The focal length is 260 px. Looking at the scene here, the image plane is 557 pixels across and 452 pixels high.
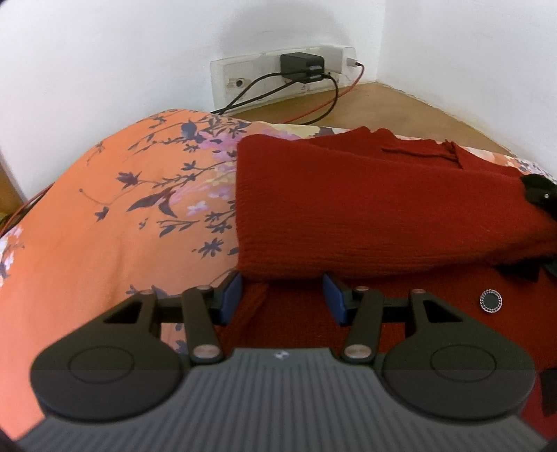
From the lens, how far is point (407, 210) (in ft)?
0.601

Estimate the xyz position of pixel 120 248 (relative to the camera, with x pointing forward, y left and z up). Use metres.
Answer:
(0.195, 0.142, -0.029)

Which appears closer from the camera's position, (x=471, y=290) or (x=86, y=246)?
(x=471, y=290)

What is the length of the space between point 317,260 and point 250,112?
32.4 centimetres

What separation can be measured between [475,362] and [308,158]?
0.200m

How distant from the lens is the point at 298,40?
0.377 meters

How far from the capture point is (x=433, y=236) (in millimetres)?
166

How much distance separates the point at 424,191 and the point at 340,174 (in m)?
0.076

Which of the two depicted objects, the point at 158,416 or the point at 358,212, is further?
the point at 358,212

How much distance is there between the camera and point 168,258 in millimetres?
193

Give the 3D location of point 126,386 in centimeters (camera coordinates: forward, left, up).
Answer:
(4.2, 3.6, -4.0)

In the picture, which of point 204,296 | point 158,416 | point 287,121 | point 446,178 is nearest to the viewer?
point 158,416

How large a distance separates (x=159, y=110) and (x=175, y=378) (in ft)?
1.174

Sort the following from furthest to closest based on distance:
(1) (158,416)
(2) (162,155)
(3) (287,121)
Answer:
(3) (287,121) > (2) (162,155) > (1) (158,416)

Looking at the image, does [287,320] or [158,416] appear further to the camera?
[287,320]

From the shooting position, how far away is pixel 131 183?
247 millimetres

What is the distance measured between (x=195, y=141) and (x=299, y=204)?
6.71 inches

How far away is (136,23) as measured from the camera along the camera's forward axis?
215 mm

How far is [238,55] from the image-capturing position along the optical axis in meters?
0.337

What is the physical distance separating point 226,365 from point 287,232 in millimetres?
115

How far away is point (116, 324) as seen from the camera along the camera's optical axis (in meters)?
0.063

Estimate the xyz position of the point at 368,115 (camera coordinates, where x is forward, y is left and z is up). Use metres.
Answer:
(0.409, -0.151, 0.174)

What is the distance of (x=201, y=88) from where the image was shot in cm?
33.5
